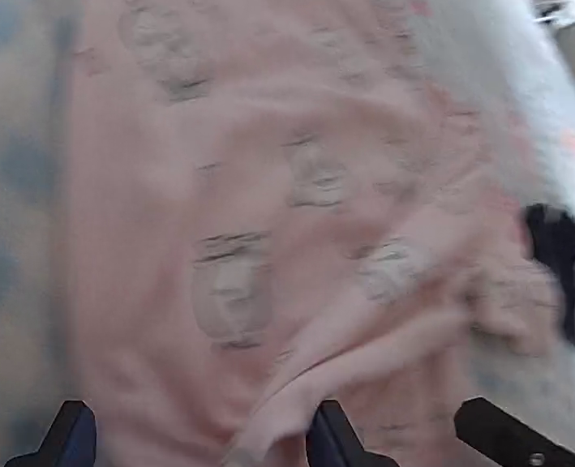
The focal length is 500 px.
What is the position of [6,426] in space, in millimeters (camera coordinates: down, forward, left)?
(45, 99, 66)

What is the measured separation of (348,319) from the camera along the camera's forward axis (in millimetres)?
192

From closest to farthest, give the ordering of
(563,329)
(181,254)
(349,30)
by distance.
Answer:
(181,254) → (349,30) → (563,329)

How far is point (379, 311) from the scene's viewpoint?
0.20m

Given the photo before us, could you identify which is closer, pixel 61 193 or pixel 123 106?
pixel 61 193

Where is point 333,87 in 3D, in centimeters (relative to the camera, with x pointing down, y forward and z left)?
(-7.8, 26.2, -2.6)

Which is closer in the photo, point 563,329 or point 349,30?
point 349,30

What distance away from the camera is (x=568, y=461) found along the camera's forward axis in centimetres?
16.0

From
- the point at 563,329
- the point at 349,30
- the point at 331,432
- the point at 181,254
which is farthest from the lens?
the point at 563,329

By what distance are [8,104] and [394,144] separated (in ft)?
0.70

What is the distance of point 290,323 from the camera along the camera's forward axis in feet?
0.58

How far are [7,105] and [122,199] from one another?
0.04 meters

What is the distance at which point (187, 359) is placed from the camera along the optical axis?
14.2 centimetres

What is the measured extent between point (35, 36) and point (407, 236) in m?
0.19

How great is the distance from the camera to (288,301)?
0.588ft

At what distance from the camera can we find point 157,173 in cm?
15.5

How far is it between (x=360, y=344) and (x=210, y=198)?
3.20 inches

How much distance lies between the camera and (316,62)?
0.873 feet

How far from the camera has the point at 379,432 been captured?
197 mm

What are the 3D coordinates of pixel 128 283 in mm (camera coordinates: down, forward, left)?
(14, 136, 45)

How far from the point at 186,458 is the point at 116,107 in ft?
0.36

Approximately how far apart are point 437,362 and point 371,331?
0.197 feet

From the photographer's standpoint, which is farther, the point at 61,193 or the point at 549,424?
the point at 549,424
